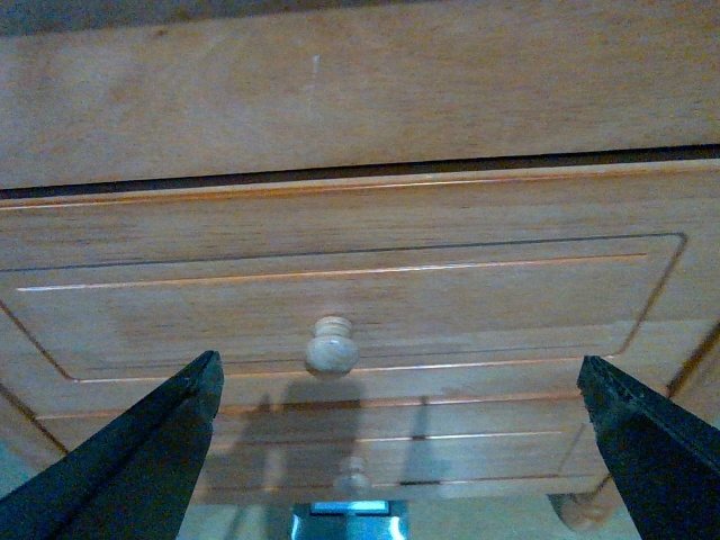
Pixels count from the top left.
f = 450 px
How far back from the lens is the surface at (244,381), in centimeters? 23.7
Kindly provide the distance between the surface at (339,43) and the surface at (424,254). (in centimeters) 8.4
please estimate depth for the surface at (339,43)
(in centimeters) 13.3
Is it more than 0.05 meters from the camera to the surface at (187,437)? yes
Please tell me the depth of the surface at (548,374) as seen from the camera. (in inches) 9.2
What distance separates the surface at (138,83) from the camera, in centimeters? 13.9
